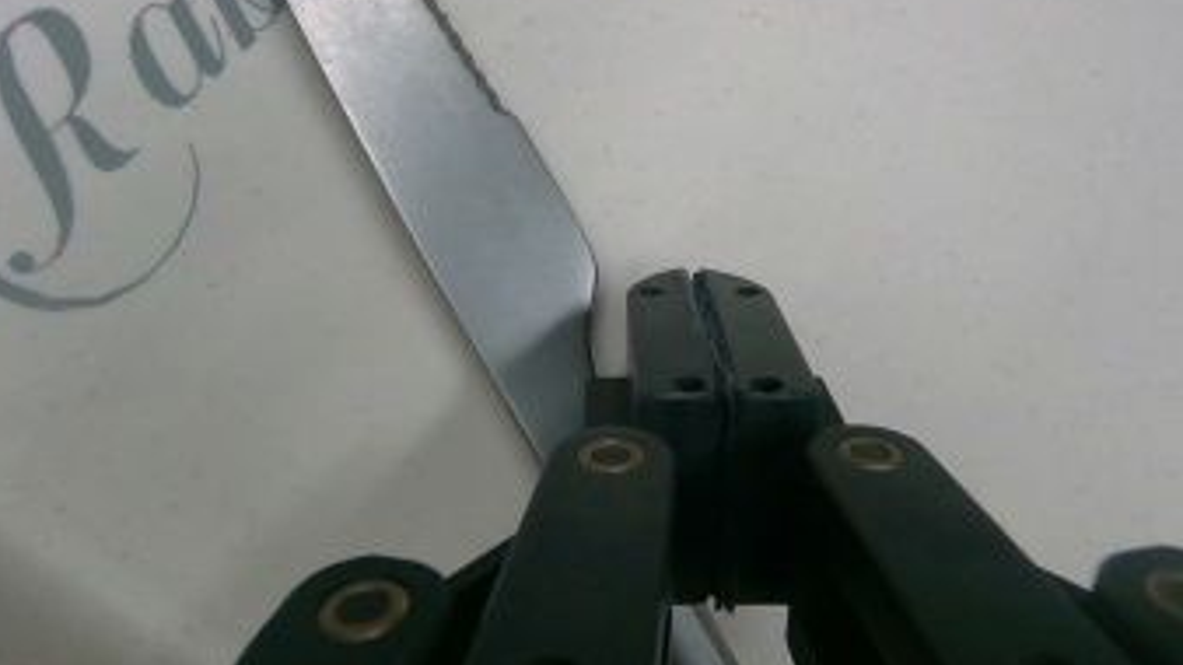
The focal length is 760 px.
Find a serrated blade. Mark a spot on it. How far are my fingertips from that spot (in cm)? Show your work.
Where the fingertips would meet: at (674, 335), depth ≈ 10.8 cm
Serrated blade: at (463, 169), depth ≈ 10.6 cm
Ahead = object depth - fingertip depth = 10.6 - 10.8 = -0.2 cm
Right of the fingertips ≈ -2.9 cm
Down from the fingertips ≈ -2.3 cm
Distance = √(ahead² + right² + down²) = √((-0.2)² + (-2.9)² + (-2.3)²) = 3.7 cm
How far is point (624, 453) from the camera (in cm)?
7.5
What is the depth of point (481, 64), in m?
0.109
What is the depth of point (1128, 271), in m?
0.136
